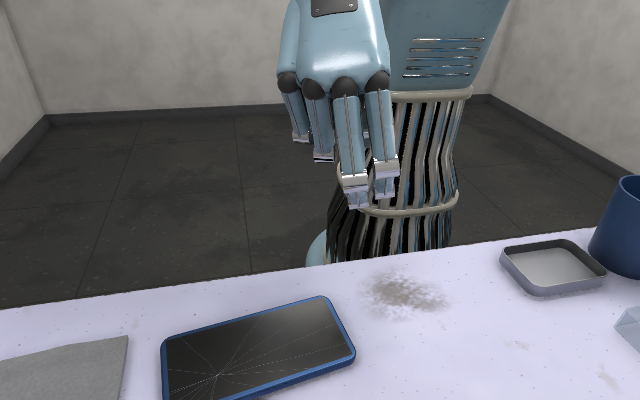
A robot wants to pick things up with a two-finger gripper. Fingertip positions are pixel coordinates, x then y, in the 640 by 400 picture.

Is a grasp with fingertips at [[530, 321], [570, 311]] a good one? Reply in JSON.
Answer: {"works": false, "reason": "misses"}

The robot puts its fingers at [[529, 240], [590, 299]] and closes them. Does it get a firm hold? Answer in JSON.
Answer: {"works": true}

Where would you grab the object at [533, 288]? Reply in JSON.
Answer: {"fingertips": [[524, 241], [583, 300]]}

